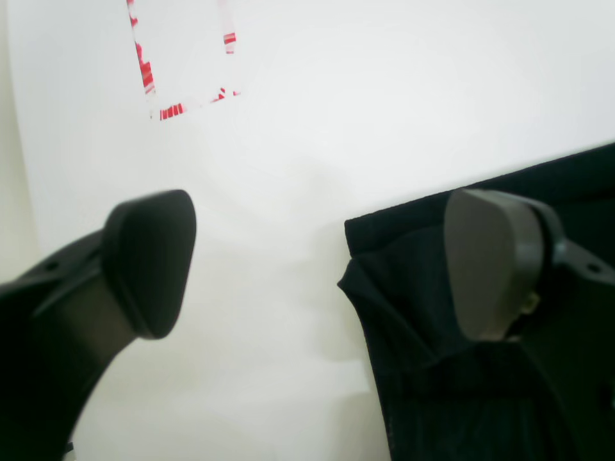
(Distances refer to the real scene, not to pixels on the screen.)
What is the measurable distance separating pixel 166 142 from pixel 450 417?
26.8cm

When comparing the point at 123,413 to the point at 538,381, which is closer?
the point at 538,381

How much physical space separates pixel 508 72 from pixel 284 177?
0.144 metres

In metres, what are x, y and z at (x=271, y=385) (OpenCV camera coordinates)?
(-0.024, 0.106, 0.238)

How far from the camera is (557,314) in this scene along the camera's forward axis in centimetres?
6.6

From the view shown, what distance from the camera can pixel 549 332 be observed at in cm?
6.8

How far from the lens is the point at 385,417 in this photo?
0.204m

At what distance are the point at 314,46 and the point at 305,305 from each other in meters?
0.169

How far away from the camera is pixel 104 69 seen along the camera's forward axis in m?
0.301

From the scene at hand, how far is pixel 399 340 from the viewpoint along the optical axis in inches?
7.78

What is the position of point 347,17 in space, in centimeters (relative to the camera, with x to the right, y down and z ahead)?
(2.6, -13.4, 21.8)

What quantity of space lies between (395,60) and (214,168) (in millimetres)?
141

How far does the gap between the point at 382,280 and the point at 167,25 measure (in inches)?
9.85

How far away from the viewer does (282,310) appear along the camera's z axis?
235 millimetres

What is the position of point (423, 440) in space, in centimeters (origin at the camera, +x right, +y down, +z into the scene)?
(6.6, 11.8, 19.0)

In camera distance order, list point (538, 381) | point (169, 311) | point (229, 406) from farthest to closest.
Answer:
point (229, 406)
point (538, 381)
point (169, 311)

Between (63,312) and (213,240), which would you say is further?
(213,240)

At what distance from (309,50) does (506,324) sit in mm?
212

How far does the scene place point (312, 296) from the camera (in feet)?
0.742

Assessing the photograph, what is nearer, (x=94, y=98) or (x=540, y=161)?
(x=540, y=161)

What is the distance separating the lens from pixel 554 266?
0.064 m

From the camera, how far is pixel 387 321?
0.199 m

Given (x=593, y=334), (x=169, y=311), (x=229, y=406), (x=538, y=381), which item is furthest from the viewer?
(x=229, y=406)
